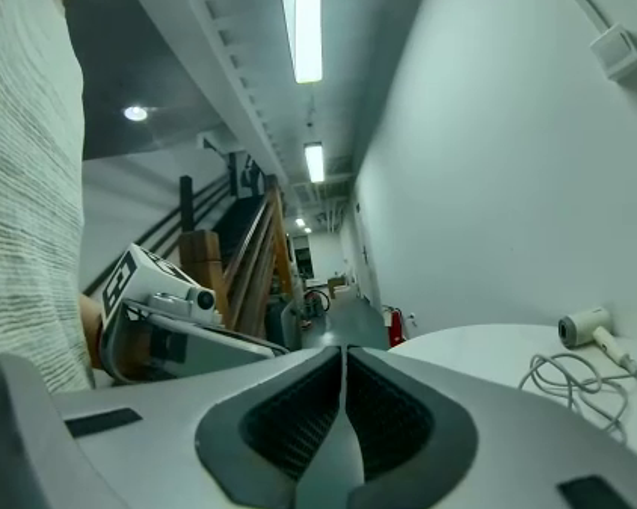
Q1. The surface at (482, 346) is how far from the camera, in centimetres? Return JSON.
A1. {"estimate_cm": 49.9}

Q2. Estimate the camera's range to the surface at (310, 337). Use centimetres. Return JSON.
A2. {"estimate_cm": 301.7}

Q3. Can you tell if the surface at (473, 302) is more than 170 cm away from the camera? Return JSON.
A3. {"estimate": false}

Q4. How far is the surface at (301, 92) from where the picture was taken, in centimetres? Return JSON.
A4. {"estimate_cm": 179.6}

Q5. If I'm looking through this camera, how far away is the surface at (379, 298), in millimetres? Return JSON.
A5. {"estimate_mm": 3044}

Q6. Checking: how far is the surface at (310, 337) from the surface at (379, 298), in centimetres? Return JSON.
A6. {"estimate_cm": 108.0}

